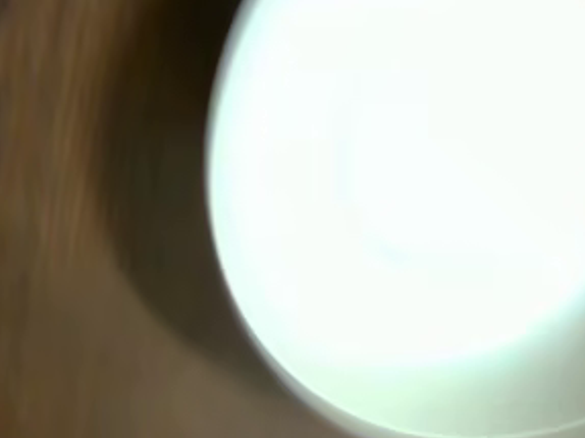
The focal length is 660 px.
**Question:** What's the depth of the surface at (x=5, y=108) in this frame (mm)? Answer in a sentence.
**Answer:** I'd say 213mm.

**Question:** Is the surface at (x=33, y=84) at a shallower depth than the surface at (x=268, y=314)? (yes/no)
**Answer:** yes

**Question:** Using depth, how far is the surface at (x=268, y=314) from the surface at (x=225, y=221) (mm)? Answer in a sentence.
**Answer:** My estimate is 41mm.

**Question:** Range to the surface at (x=371, y=367) (mm)? Tell me briefly.
**Answer:** 261mm.

**Question:** What's the camera's distance to the surface at (x=420, y=100) (mm)? Answer in a sentence.
**Answer:** It's 228mm away.

**Question:** Between the surface at (x=420, y=100) and the surface at (x=516, y=245), how far is it (mm)? Tell me briefly.
**Answer:** Somewhere around 72mm.

**Question:** Give an estimate of the distance between the surface at (x=5, y=108) and the surface at (x=33, y=84). Report lengths in mm. Tell me briefly.
**Answer:** Around 12mm, point to point.

